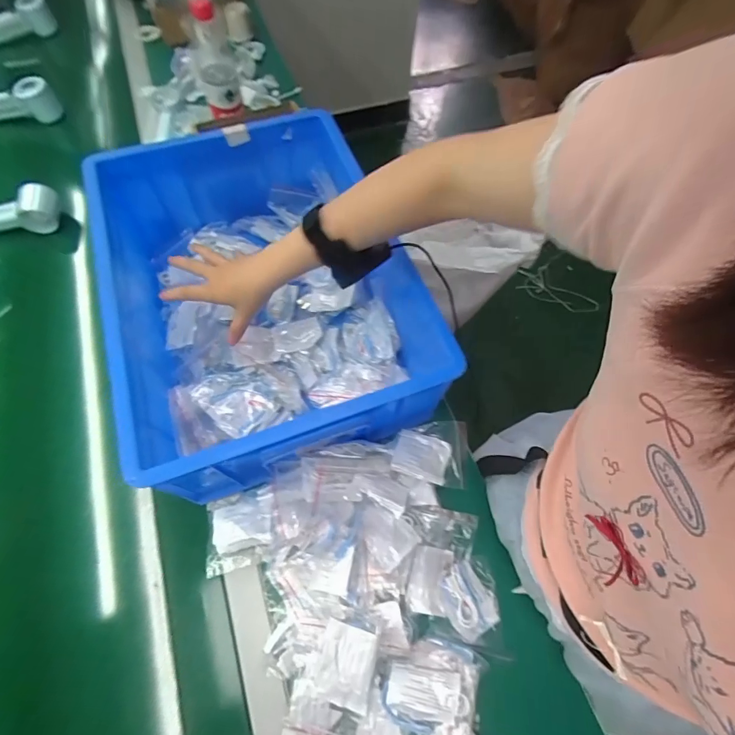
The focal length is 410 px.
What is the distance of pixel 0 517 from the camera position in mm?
760

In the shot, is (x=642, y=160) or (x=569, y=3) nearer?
(x=642, y=160)

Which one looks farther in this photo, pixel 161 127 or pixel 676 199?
pixel 161 127

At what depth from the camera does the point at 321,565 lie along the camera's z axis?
448 mm

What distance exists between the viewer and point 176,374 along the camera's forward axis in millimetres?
569

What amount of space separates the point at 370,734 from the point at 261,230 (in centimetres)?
67.7

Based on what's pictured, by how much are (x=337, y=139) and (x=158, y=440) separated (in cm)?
46.6

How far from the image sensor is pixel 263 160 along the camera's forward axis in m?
0.621

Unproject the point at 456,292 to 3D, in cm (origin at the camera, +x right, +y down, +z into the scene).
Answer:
(18.2, -15.4, 83.4)

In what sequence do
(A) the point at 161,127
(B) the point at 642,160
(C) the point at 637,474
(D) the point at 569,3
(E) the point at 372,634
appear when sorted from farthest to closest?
(D) the point at 569,3
(A) the point at 161,127
(E) the point at 372,634
(C) the point at 637,474
(B) the point at 642,160

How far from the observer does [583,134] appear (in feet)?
0.639

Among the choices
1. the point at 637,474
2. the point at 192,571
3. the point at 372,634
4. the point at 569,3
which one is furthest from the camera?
the point at 569,3

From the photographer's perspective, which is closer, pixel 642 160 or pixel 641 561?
pixel 642 160

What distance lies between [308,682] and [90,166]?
664 mm

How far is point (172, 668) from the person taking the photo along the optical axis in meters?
0.816

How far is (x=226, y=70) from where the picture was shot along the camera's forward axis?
2.453 feet

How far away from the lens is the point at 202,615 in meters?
0.892

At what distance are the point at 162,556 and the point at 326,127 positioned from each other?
92.5 centimetres

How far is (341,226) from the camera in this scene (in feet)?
1.226

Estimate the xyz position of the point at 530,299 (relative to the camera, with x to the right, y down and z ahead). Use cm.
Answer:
(30.5, -12.7, 75.8)

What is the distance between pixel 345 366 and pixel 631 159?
436 mm

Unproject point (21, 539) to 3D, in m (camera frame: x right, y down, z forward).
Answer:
(-0.662, 0.330, 0.778)

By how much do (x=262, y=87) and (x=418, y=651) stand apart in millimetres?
1031
